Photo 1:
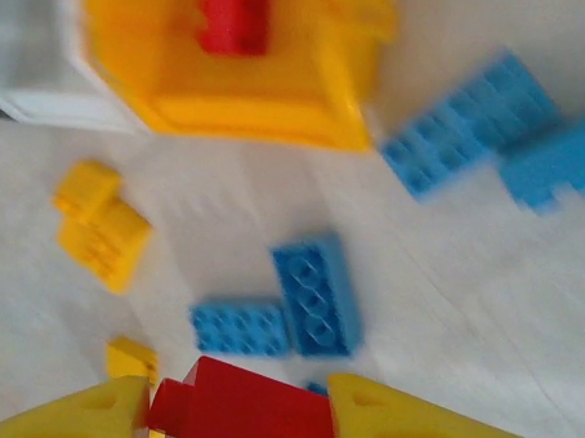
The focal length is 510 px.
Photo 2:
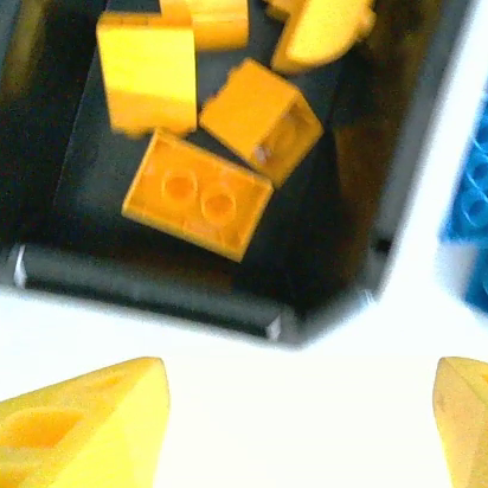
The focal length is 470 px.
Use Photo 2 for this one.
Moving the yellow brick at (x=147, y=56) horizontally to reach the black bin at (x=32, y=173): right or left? left
